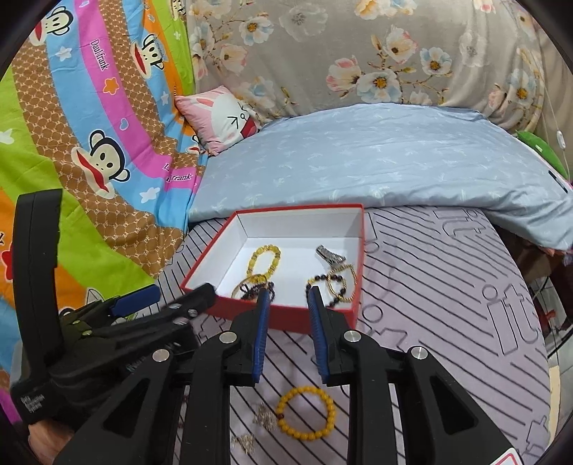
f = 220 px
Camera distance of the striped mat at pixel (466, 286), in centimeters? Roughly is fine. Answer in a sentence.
The range from the camera to the striped mat at pixel (466, 286) is 22cm.
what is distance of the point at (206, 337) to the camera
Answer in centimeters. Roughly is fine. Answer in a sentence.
Measured from the camera, the point at (206, 337) is 28cm away.
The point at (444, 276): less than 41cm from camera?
Yes
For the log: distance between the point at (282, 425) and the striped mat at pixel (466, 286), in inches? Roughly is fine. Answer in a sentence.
Measured point to point, the point at (282, 425) and the striped mat at pixel (466, 286) are 11in apart.
